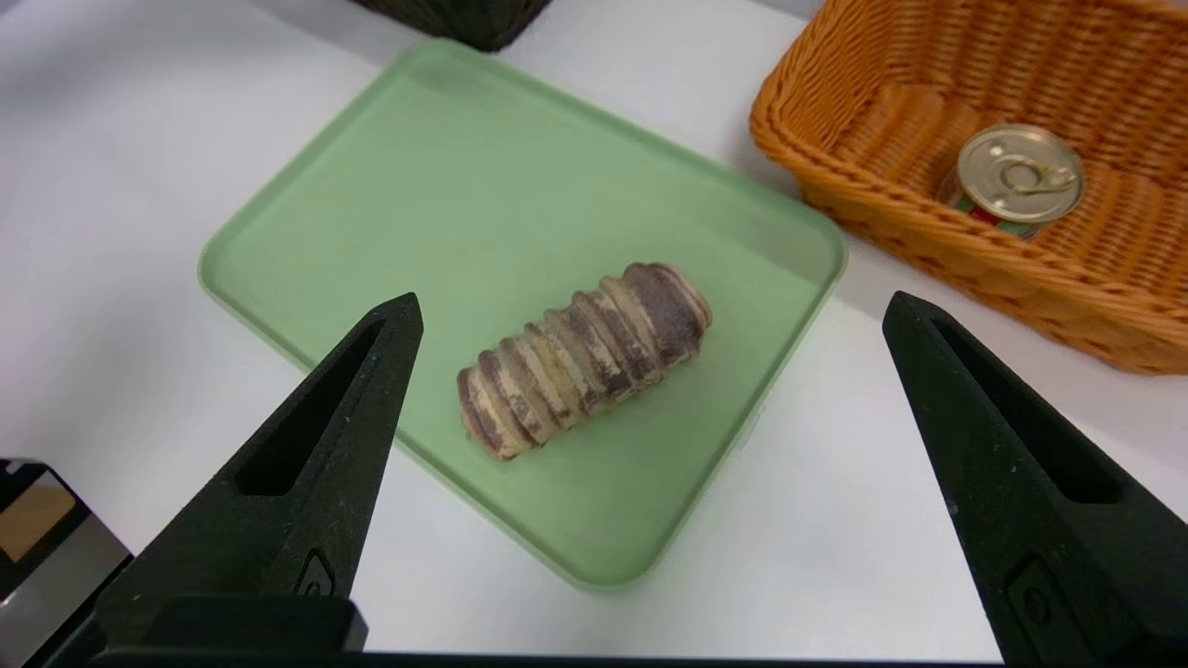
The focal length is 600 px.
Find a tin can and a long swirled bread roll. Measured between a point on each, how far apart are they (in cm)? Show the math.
Tin can: pixel (1013, 184), depth ≈ 33.4 cm
Long swirled bread roll: pixel (604, 346), depth ≈ 32.9 cm
Difference in the image plane ≈ 24.6 cm
Depth difference = 33.4 - 32.9 = 0.5 cm
Distance = sqrt(difference in the image plane^2 + depth difference^2) = sqrt(24.6^2 + 0.5^2) = 24.6 cm
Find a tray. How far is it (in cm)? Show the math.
Location: (476, 193)
Opposite edges: (401, 442), (644, 132)
Apparent size = sqrt((644 - 401)^2 + (442 - 132)^2) = 394 px
Actual size ≈ 26.8 cm
Distance from the camera = focal length * actual size / apparent size = 600 * 26.8 / 394 = 40.8 cm
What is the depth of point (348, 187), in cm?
44.7
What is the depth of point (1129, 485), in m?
0.074
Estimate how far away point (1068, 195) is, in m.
0.329
